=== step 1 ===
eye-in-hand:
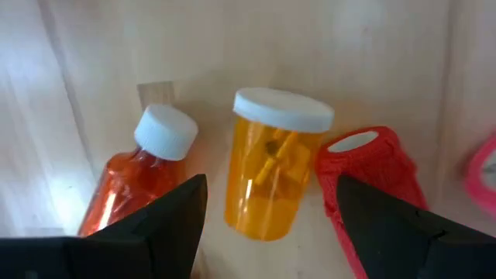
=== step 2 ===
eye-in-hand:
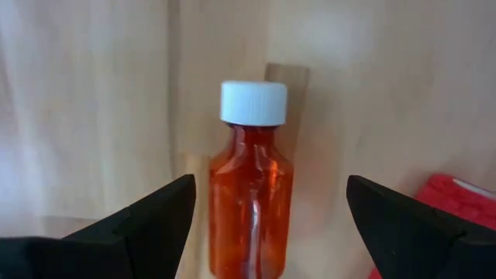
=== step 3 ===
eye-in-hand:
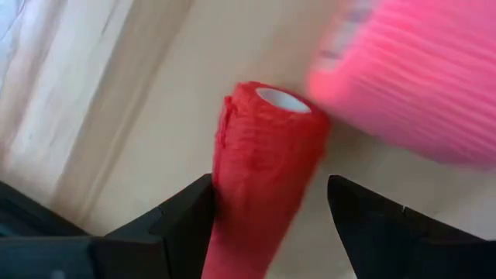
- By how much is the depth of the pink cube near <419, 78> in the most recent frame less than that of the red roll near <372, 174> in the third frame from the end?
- 1.6 inches
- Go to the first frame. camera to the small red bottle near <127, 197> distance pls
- Roughly 5.1 inches
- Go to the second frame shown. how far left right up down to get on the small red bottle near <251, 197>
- Left: 0.4 inches, then down: 0.2 inches
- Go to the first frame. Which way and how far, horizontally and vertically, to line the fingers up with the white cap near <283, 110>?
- Right: 0.1 inches, then up: 1.3 inches
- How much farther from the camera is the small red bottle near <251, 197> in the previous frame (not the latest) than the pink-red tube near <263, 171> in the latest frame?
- 0.9 inches
